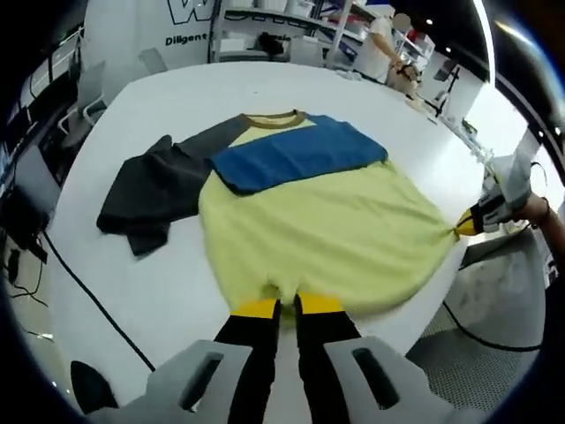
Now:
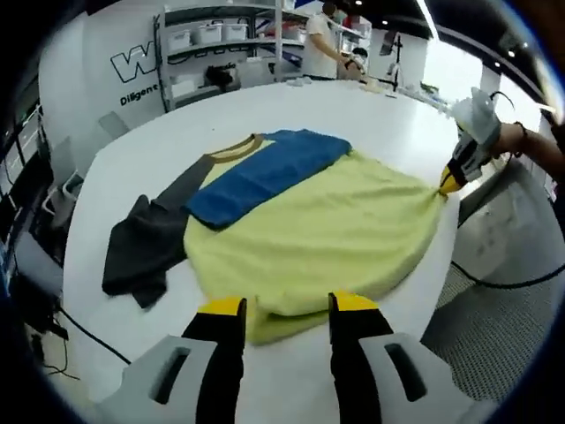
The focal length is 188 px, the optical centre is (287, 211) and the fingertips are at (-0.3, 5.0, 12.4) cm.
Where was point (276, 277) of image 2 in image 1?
[287, 262]
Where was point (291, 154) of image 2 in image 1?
[330, 142]
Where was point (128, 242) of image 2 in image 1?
[139, 180]
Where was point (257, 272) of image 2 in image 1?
[269, 251]
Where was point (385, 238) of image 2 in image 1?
[397, 257]
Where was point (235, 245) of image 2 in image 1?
[253, 215]
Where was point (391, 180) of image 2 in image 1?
[416, 202]
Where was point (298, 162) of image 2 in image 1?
[335, 153]
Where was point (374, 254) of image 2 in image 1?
[385, 269]
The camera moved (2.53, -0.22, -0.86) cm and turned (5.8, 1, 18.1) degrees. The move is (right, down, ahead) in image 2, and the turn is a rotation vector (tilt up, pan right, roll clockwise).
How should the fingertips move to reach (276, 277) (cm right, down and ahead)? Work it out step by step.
In image 1: (287, 262)
Lens distortion: small
Corrected for the turn = (287, 262) rotated by (-5.8, -1, -18.1) degrees = (303, 281)
Disparity in x = 303 - 276 = 27 px
Pixels from centre = 303 - 287 = 16 px
Depth = (focal length · move right - pixels from centre · move ahead) / disparity = (188 · 2.53 - 16 · (-0.86)) / 27 = (475.64 - (-13.76)) / 27 = 489.4 / 27 = 18.1 cm
Right of the camera ≈ -1.0 cm
Down from the camera ≈ 6.6 cm
From the fingertips = (right, down, depth) - fingertips = (-1.0, 6.6, 18.1) - (-0.3, 5.0, 12.4) = (-0.7, 1.6, 5.7) cm
Between the fingers? no
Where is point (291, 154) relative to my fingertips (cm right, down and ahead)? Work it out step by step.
In image 1: (330, 142)
Lens distortion: too large to triangulate
Estimated depth ≈ 32.5 cm
Right of the camera ≈ 0.8 cm
Down from the camera ≈ -10.3 cm
From the fingertips = (right, down, depth) - fingertips = (0.8, -10.3, 32.5) - (-0.3, 5.0, 12.4) = (1.1, -15.3, 20.1) cm
Between the fingers? no
